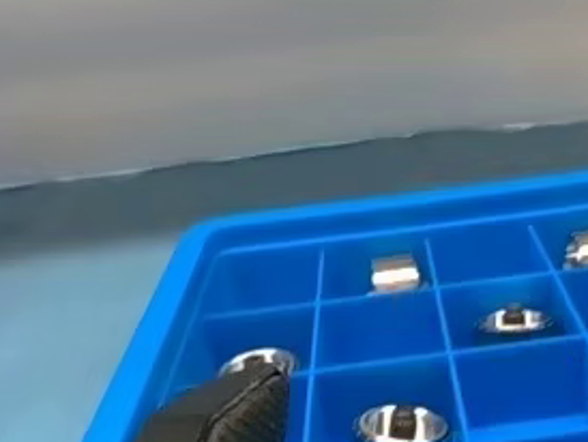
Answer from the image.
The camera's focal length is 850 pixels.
Of the point at 406,346 and the point at 310,421, the shallower in depth is the point at 310,421.
The range from the camera to the point at 155,316 is 325 millimeters.
The depth at the point at 402,127 is 658 millimeters.
Of the pair the point at 153,219 and the point at 327,245, the one farther out is the point at 153,219.
The point at 116,243 is at a depth of 557 millimeters.
Measured point to point, the point at 116,243 and the point at 310,421 are 310 millimeters apart.
